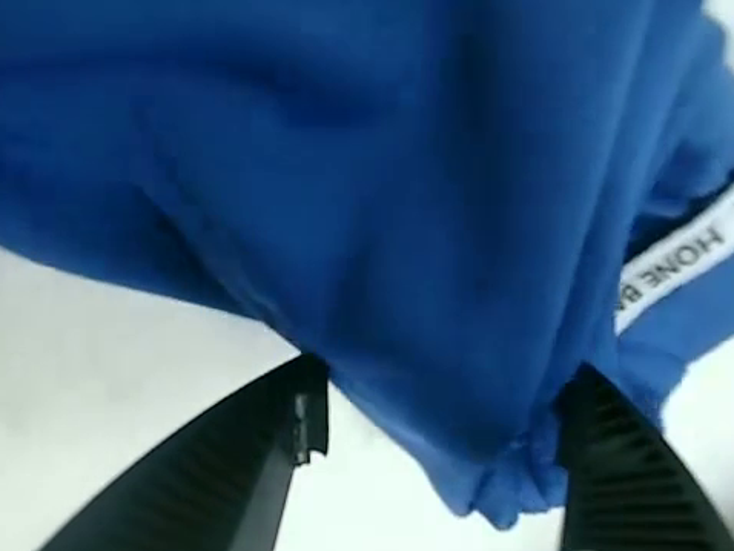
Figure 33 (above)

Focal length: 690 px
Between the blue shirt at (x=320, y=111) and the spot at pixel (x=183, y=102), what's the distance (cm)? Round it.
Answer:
2cm.
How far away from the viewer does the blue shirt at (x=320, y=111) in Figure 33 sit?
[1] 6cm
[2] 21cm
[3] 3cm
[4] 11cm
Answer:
4
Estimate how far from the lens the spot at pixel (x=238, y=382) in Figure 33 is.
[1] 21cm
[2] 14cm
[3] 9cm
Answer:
2
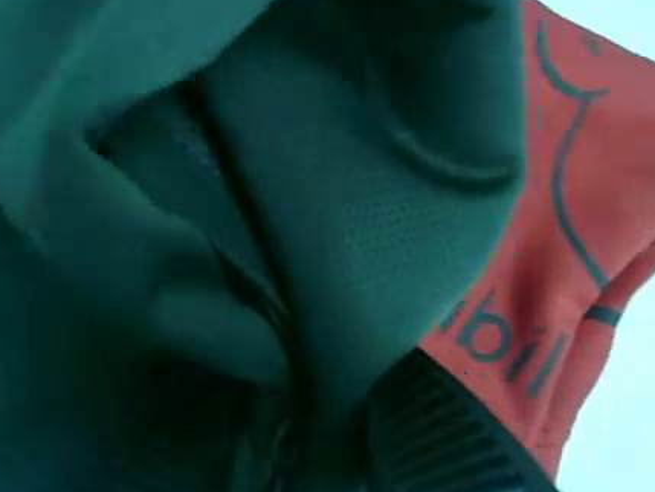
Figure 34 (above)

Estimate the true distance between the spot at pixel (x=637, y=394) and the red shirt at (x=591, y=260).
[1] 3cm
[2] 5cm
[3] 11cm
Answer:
3
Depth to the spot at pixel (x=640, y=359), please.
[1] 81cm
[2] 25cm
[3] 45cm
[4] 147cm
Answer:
2
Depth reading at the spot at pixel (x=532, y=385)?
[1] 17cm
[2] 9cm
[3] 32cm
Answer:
1
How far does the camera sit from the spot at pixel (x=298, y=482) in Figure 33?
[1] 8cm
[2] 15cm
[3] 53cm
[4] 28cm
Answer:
2
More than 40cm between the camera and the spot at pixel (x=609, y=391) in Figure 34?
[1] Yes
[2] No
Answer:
2
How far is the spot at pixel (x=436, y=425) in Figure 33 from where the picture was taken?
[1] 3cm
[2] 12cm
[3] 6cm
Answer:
2
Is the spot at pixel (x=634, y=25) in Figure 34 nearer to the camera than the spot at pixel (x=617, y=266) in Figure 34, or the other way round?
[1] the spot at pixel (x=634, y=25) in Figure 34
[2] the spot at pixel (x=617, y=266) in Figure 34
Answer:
2
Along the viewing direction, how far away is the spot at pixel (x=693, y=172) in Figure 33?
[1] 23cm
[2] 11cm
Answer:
2
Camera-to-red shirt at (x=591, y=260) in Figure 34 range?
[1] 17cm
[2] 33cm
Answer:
1
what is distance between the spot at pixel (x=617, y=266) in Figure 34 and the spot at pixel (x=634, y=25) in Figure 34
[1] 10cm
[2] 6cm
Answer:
1
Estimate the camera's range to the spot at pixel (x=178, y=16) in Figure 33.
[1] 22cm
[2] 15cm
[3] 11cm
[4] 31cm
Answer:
3
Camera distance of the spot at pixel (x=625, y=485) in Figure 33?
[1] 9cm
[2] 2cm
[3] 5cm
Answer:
1
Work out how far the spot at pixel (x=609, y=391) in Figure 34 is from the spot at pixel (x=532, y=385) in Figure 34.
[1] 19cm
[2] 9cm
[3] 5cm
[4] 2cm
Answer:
2
